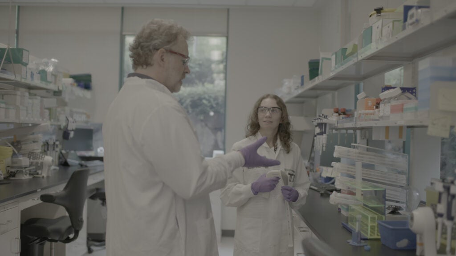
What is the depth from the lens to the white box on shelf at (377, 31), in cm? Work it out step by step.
Opposite edges: (377, 21), (376, 43)
Physical size across the line of sight ≈ 11.2 cm
Size in pixels = √((377 - 376)² + (43 - 21)²) = 22 px
Focal length ≈ 360 px
Depth = focal length · physical size / size in pixels = 360 · 11.2 / 22 = 183.3 cm
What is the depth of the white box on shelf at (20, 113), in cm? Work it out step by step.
Opposite edges: (21, 105), (21, 120)
Physical size across the line of sight ≈ 13.7 cm
Size in pixels = 120 - 105 = 15 px
Depth = focal length · physical size / size in pixels = 360 · 13.7 / 15 = 328.8 cm
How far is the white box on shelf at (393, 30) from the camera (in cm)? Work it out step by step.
Opposite edges: (381, 35), (402, 22)
Physical size across the line of sight ≈ 11.3 cm
Size in pixels = √((402 - 381)² + (35 - 22)²) = 25 px
Depth = focal length · physical size / size in pixels = 360 · 11.3 / 25 = 162.7 cm
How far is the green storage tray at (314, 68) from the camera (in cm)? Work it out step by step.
Opposite edges: (312, 59), (312, 79)
Physical size across the line of sight ≈ 18.8 cm
Size in pixels = 79 - 59 = 20 px
Depth = focal length · physical size / size in pixels = 360 · 18.8 / 20 = 338.4 cm
